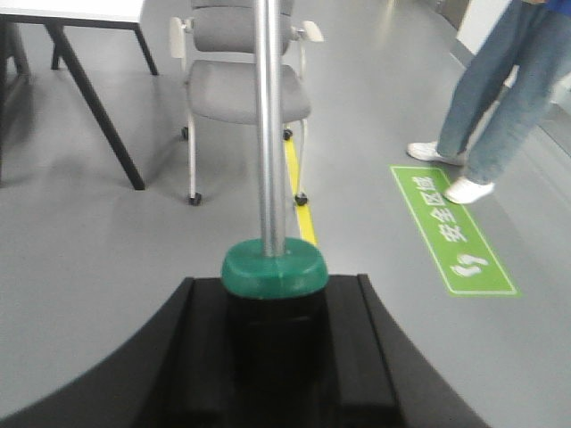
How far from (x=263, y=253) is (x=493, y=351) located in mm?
1560

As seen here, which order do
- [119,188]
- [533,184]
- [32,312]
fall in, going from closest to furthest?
[32,312], [119,188], [533,184]

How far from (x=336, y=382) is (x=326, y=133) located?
225.6 cm

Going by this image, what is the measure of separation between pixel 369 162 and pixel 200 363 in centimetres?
211.7

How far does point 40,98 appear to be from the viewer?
2.194 meters

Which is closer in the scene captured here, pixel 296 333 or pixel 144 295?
pixel 296 333

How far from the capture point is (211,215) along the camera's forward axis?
172.3 centimetres

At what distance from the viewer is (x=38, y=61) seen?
2468mm

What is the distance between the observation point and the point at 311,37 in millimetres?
1617

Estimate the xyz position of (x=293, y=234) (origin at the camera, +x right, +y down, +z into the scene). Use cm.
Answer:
(7.0, 15.1, 168.9)

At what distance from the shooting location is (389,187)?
6.584ft

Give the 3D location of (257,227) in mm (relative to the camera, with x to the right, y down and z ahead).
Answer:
(-70, 127, 1684)

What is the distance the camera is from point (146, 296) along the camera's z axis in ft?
4.638

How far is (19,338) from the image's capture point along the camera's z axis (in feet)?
4.125

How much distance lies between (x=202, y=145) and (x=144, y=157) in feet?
0.882

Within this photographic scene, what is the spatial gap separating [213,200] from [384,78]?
1651 millimetres

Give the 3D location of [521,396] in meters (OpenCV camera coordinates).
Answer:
(0.725, 0.596, 1.310)

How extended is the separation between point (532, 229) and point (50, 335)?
1.875 metres

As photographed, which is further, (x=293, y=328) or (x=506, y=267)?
(x=506, y=267)

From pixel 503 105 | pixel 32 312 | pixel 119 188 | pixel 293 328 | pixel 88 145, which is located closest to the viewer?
pixel 293 328

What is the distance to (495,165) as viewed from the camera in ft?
5.813

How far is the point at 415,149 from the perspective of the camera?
222.2cm

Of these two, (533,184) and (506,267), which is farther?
(533,184)
